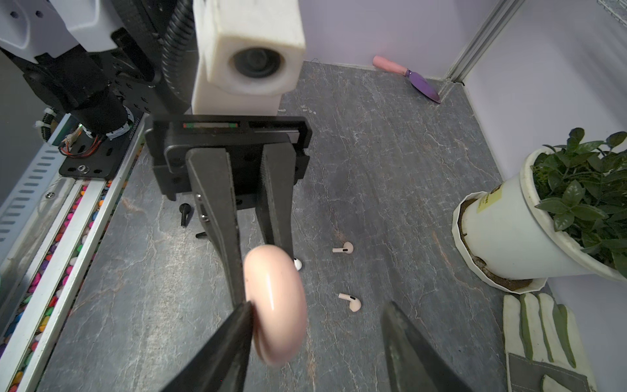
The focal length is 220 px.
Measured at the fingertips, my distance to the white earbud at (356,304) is 0.243 meters.
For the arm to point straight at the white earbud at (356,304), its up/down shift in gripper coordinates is 0.187 meters down.
